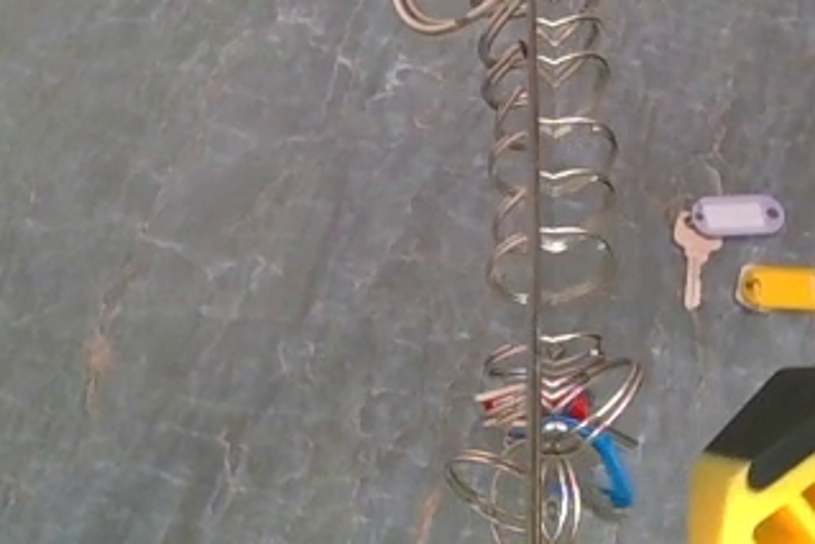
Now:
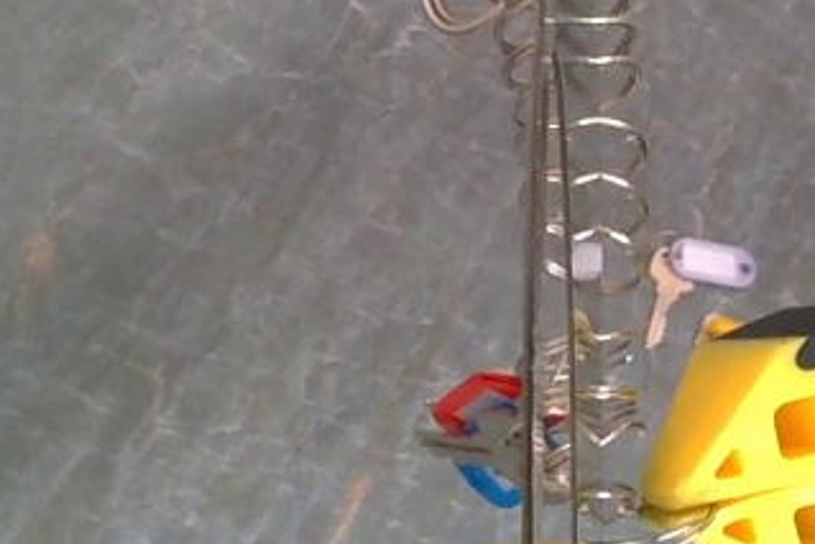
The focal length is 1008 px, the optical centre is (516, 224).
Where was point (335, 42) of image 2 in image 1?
[330, 99]
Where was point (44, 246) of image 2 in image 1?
[103, 346]
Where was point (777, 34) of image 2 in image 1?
out of view
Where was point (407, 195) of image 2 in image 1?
[423, 222]
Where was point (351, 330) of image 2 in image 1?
[393, 360]
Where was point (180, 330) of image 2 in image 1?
[235, 395]
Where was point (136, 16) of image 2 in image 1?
[147, 122]
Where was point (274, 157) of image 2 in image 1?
[293, 217]
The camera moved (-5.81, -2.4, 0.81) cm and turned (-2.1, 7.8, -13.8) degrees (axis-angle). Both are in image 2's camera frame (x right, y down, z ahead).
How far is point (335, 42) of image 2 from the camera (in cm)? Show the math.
Same point in image 1: (330, 99)
Lens distortion: small
With the camera's turn undone = (330, 99) rotated by (2.1, -7.8, 13.8) degrees = (225, -3)
Shift in x = 225 - 335 = -110 px
Pixels from centre = 225 - 516 = -291 px
Depth = (focal length * move right - pixels from centre * move ahead) / shift = (1008 * (-5.81) - (-291) * 0.81) / (-110) = (-5856.48 - (-235.71)) / (-110) = -5620.77 / (-110) = 51.1 cm
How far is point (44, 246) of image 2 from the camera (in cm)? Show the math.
Same point in image 1: (103, 346)
Lens distortion: small
With the camera's turn undone = (103, 346) rotated by (2.1, -7.8, 13.8) degrees = (-80, 190)
Shift in x = -80 - 44 = -124 px
Pixels from centre = -80 - 516 = -596 px
Depth = (focal length * move right - pixels from centre * move ahead) / shift = (1008 * (-5.81) - (-596) * 0.81) / (-124) = (-5856.48 - (-482.76)) / (-124) = -5373.72 / (-124) = 43.3 cm
